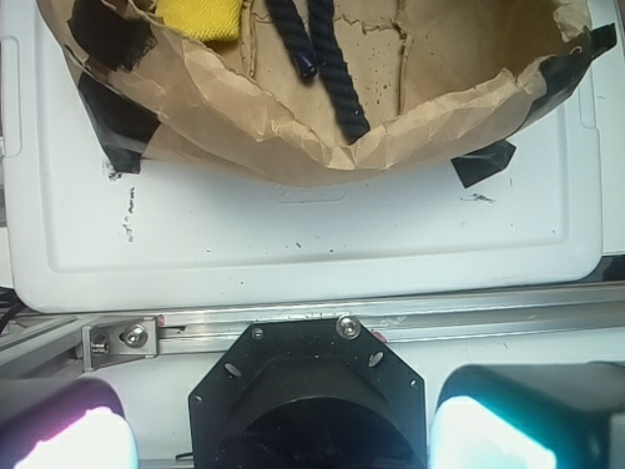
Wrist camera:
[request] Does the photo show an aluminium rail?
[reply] yes
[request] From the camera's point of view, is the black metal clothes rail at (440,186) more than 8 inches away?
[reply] No black metal clothes rail in view, so I can't say.
